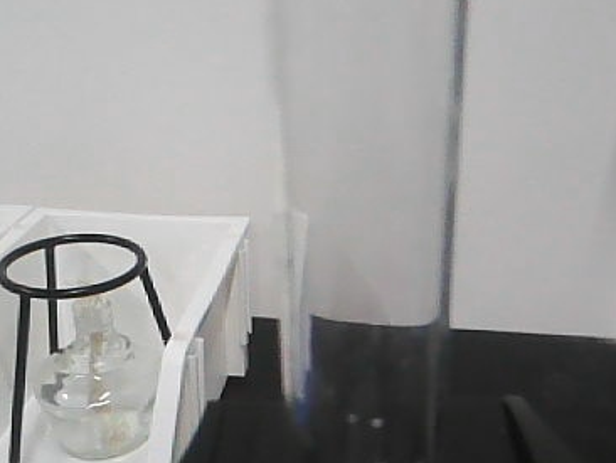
Input: Of the spot at pixel <278, 367> and the spot at pixel <362, 404>, is the latter farther from the camera? Write 1 for yes and 0 for no.
Output: 0
Input: Depth to the spot at pixel <281, 135>, please.
Output: 0.622 m
Input: Please compute the straight-line distance between the spot at pixel <499, 394> and the spot at pixel <490, 117>.
Output: 0.200 m
